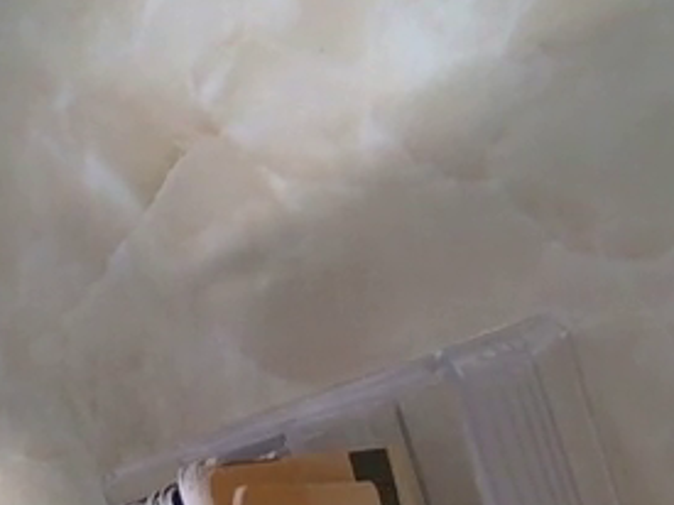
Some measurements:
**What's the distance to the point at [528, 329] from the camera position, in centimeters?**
About 16.9 cm

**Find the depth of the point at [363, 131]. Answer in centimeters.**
About 18.9 cm

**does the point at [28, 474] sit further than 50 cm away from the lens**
Nope

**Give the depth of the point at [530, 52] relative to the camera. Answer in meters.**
About 0.166 m

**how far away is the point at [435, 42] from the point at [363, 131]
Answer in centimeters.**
About 2.2 cm

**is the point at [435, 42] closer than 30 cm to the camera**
Yep

